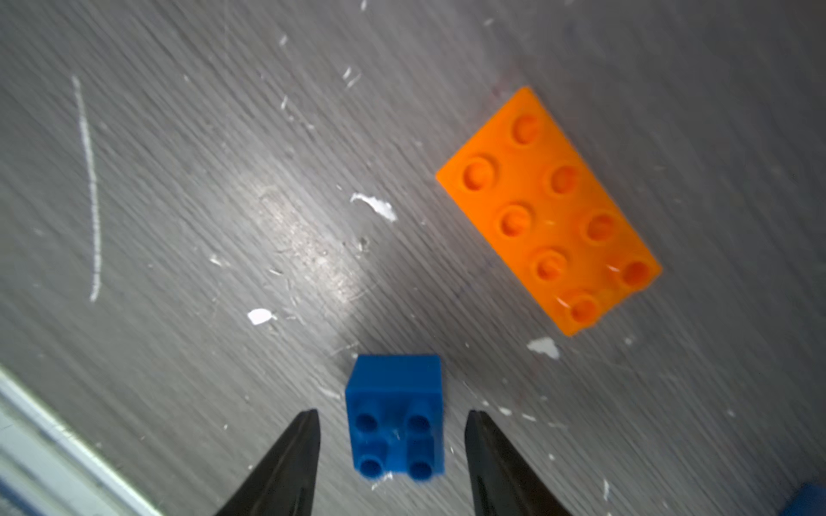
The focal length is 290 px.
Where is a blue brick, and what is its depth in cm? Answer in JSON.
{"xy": [395, 420], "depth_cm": 9.1}
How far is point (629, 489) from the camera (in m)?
0.110
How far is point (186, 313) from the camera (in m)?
0.114
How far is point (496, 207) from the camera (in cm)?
7.9
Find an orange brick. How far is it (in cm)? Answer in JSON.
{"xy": [549, 210], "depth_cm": 7.8}
